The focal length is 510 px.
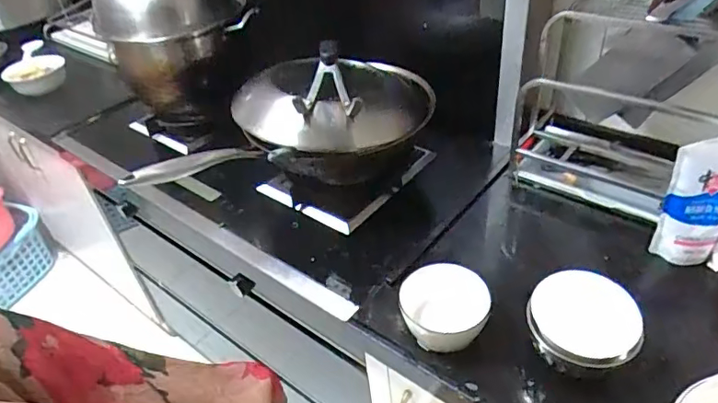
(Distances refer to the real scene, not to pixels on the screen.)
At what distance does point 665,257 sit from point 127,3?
1.055 meters

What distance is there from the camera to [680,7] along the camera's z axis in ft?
2.234

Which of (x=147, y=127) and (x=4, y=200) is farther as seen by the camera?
(x=4, y=200)

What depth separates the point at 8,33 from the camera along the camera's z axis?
1.841m

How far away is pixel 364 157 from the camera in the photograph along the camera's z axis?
79.3 centimetres

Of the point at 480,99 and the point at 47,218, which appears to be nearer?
the point at 480,99

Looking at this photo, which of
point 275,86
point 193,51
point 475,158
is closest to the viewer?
point 275,86

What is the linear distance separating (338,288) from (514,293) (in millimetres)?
292

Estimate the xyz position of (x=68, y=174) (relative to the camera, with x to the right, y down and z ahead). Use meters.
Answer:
(-0.791, -0.074, 1.396)

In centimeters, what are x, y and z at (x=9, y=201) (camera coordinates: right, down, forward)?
(-137.8, -0.2, 202.2)

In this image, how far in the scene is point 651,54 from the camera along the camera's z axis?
0.733 meters

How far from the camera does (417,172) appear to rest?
973 millimetres

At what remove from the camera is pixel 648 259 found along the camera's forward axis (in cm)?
76.8

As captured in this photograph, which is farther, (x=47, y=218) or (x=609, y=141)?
(x=47, y=218)

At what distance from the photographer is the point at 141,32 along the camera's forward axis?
3.400ft

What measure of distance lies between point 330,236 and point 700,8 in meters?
0.609

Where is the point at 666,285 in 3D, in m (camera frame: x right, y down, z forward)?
(0.453, 0.124, 0.754)

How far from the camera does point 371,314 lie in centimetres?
70.7

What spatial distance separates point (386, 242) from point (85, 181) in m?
0.926

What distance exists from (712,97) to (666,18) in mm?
134

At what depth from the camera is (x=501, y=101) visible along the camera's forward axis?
94.7 centimetres

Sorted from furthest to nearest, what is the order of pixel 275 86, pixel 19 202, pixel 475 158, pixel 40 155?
pixel 19 202, pixel 40 155, pixel 475 158, pixel 275 86

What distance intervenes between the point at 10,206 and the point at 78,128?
1022mm
